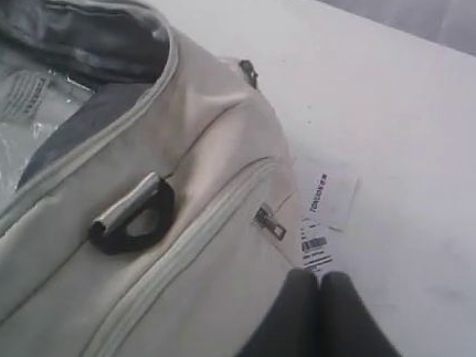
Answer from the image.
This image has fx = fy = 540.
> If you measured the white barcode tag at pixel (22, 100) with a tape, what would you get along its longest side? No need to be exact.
2 inches
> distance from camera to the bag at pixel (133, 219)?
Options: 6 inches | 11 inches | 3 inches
11 inches
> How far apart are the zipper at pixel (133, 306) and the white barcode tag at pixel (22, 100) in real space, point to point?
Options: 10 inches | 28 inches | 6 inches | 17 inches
10 inches
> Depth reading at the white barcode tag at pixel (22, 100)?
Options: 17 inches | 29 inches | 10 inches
17 inches
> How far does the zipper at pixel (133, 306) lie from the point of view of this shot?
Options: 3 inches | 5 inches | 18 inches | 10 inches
10 inches
